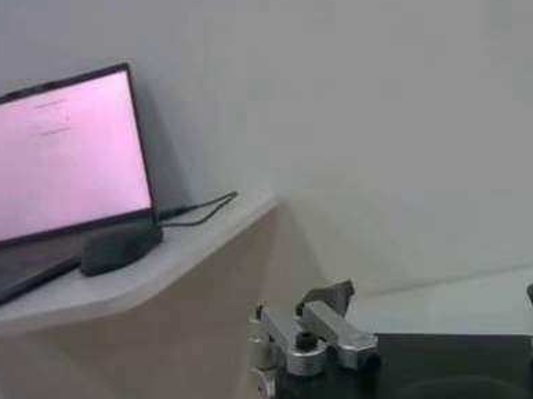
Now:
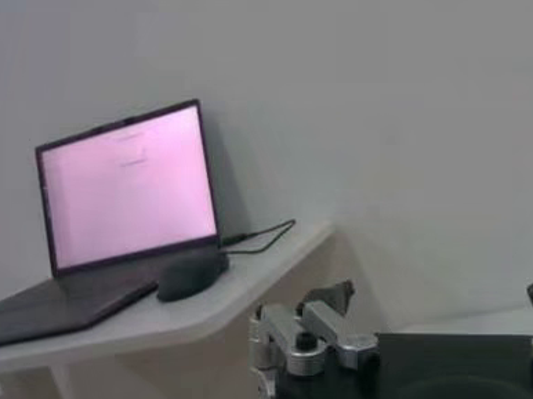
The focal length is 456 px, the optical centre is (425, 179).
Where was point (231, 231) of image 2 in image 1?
[167, 204]
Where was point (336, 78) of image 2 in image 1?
[277, 43]
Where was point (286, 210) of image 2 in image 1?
[225, 183]
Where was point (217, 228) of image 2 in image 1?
[152, 201]
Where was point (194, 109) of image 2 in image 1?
[123, 75]
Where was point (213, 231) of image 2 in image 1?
[147, 204]
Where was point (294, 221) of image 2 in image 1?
[236, 193]
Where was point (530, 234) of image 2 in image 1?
[476, 204]
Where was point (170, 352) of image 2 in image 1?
[104, 333]
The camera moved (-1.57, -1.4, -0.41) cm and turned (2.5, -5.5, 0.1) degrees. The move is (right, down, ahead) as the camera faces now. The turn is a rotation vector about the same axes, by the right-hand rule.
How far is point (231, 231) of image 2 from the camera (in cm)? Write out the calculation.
Same point in image 1: (167, 204)
Lens distortion: small
Without the rotation = (167, 204) rotated by (-2.5, 5.5, -0.1) degrees = (221, 223)
Shift in x = 221 - 231 = -10 px
Pixels from centre = 221 - 425 = -204 px
Depth = (focal length * move right - pixels from centre * move ahead) / shift = (456 * (-1.57) - (-204) * (-0.41)) / (-10) = (-715.92 - 83.64) / (-10) = -799.56 / (-10) = 80.0 cm
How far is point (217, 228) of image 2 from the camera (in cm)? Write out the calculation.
Same point in image 1: (152, 201)
Lens distortion: small
Without the rotation = (152, 201) rotated by (-2.5, 5.5, -0.1) degrees = (208, 220)
Shift in x = 208 - 217 = -9 px, too small to triangulate
Depth by eye ≈ 72.6 cm
